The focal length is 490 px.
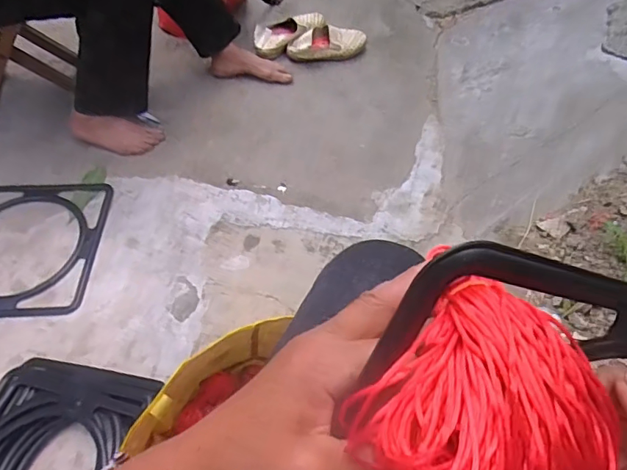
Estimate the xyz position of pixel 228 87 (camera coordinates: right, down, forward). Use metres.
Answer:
(-0.219, -0.386, 1.309)

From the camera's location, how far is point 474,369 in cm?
21.1

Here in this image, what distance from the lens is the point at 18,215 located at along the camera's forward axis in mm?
1104

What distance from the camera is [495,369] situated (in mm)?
205

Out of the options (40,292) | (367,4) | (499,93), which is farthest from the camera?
(367,4)

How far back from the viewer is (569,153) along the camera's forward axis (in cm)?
108.3

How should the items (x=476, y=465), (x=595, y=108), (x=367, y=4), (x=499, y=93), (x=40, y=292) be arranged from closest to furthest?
1. (x=476, y=465)
2. (x=40, y=292)
3. (x=595, y=108)
4. (x=499, y=93)
5. (x=367, y=4)

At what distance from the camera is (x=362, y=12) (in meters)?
1.446

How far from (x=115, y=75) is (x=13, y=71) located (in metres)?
0.383

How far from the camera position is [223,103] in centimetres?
128.6

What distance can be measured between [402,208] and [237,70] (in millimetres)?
573

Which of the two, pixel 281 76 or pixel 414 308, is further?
pixel 281 76

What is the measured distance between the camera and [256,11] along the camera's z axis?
145.5 centimetres

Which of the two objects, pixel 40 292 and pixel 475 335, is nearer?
pixel 475 335

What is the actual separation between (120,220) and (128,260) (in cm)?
11.0

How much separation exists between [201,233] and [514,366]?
91.4cm

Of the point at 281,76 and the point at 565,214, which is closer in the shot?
the point at 565,214

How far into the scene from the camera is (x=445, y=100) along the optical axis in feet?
4.309

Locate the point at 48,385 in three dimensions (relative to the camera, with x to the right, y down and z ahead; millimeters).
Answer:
(-460, 263, 897)

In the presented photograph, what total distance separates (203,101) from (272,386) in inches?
46.09

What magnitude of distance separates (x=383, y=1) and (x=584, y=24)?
565 mm

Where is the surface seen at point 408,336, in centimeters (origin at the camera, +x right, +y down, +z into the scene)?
(4.0, 4.3, 20.7)

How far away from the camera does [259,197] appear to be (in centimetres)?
113.0
